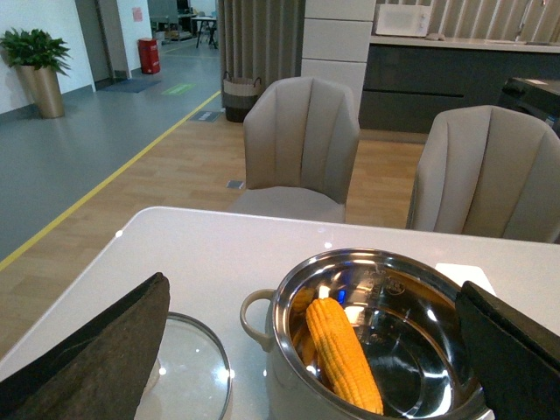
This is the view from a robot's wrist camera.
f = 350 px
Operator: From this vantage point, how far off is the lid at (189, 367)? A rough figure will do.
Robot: 0.48 meters
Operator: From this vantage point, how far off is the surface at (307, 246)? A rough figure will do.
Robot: 0.73 meters
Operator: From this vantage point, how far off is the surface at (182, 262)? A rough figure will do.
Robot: 0.68 meters
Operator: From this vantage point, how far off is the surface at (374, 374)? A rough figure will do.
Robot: 0.43 meters
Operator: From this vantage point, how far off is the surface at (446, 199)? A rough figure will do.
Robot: 1.14 meters
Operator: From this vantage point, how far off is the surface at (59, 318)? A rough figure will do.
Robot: 0.55 meters
